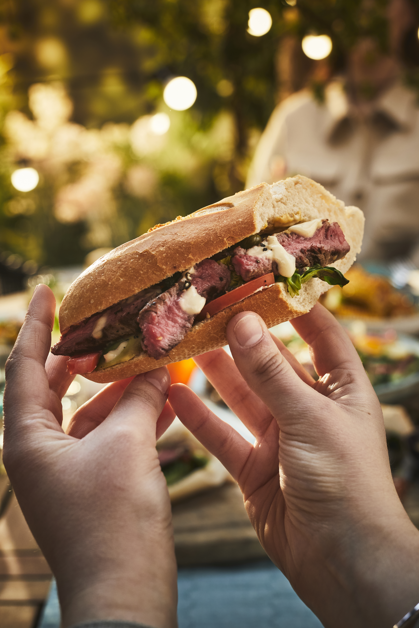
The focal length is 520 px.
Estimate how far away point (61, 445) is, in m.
0.223
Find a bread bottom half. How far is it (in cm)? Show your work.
Location: (217, 327)
Edges: (86, 378), (337, 265)
Size in the image = √((337 − 86)² + (378 − 265)²) = 275 px
Real size ≈ 15.0 cm
Depth = focal length × real size ÷ size in the image = 520 × 15.0 ÷ 275 = 28.4 cm
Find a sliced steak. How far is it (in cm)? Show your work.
Location: (299, 248)
Edges: (235, 268), (344, 239)
Size in the image = √((344 − 235)² + (268 − 239)²) = 113 px
Real size ≈ 6.4 cm
Depth = focal length × real size ÷ size in the image = 520 × 6.4 ÷ 113 = 29.5 cm
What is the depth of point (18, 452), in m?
0.220
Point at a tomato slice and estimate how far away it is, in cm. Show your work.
Location: (235, 296)
Edges: (196, 316), (272, 276)
Size in the image = √((272 − 196)² + (316 − 276)²) = 86 px
Real size ≈ 4.6 cm
Depth = focal length × real size ÷ size in the image = 520 × 4.6 ÷ 86 = 27.8 cm
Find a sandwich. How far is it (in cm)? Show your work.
Location: (206, 278)
Edges: (53, 348), (360, 210)
Size in the image = √((360 − 53)² + (348 − 210)²) = 337 px
Real size ≈ 18.3 cm
Depth = focal length × real size ÷ size in the image = 520 × 18.3 ÷ 337 = 28.2 cm
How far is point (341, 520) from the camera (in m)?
0.228
